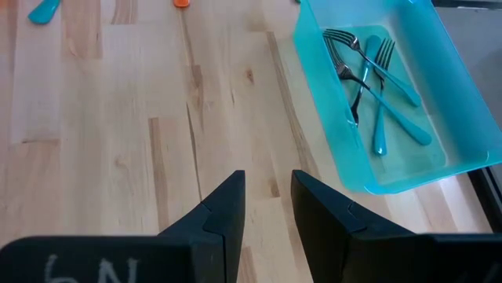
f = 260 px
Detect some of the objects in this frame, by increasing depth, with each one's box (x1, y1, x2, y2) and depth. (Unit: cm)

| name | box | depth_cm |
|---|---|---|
| teal plastic bin | [294, 0, 502, 194] | 32.4 |
| teal utensil handle | [373, 103, 387, 156] | 32.5 |
| teal utensil handle | [368, 88, 432, 145] | 34.3 |
| fork with teal handle | [324, 36, 432, 145] | 35.0 |
| teal utensil handle | [366, 57, 421, 106] | 36.1 |
| fork with teal handle | [323, 29, 421, 106] | 36.6 |
| fork with teal handle | [373, 39, 395, 156] | 37.7 |
| teal utensil handle | [358, 35, 381, 95] | 37.8 |

